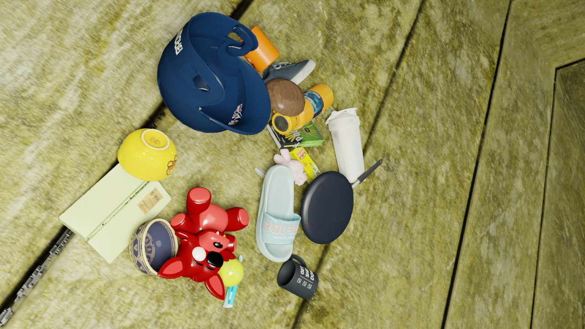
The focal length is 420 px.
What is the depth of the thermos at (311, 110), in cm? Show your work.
Edge pixels: (275, 129), (331, 89)
Actual size across the view ≈ 18.9 cm
Size in pixels = √((331 - 275)² + (129 - 89)²) = 69 px
Distance = focal length · actual size / size in pixels = 420 · 18.9 / 69 = 115.0 cm
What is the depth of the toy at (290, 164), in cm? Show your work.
Edge pixels: (275, 154), (303, 184)
Actual size across the view ≈ 11.0 cm
Size in pixels = √((303 - 275)² + (184 - 154)²) = 41 px
Distance = focal length · actual size / size in pixels = 420 · 11.0 / 41 = 112.7 cm
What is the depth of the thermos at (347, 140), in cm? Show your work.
Edge pixels: (334, 110), (353, 183)
Actual size across the view ≈ 22.3 cm
Size in pixels = √((353 - 334)² + (183 - 110)²) = 75 px
Distance = focal length · actual size / size in pixels = 420 · 22.3 / 75 = 124.9 cm
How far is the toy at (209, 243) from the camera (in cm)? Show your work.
Edge pixels: (202, 187), (173, 278)
Actual size across the view ≈ 20.1 cm
Size in pixels = √((202 - 173)² + (278 - 187)²) = 96 px
Distance = focal length · actual size / size in pixels = 420 · 20.1 / 96 = 87.9 cm
